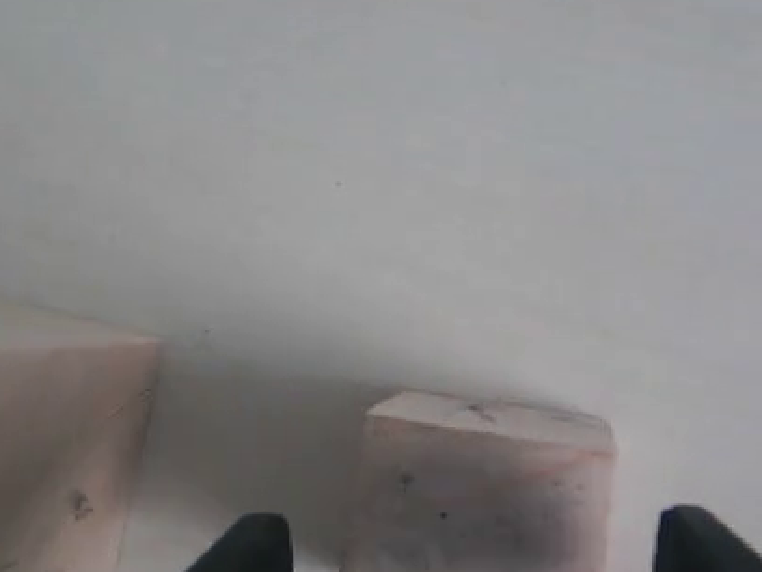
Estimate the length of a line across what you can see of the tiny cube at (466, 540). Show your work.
Actual size: about 4.0 cm
Edge pixels: (349, 523), (604, 560)
Apparent size = sqrt((604 - 349)^2 + (560 - 523)^2) = 258 px
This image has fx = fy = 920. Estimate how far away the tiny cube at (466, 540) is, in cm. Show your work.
Distance = focal length * actual size / apparent size = 920 * 4.0 / 258 = 14.3 cm
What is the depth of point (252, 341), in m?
0.188
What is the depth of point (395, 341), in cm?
18.4
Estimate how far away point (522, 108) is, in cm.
18.2
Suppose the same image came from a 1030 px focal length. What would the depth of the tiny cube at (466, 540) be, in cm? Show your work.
Distance = focal length * actual size / apparent size = 1030 * 4.0 / 258 = 16.0 cm
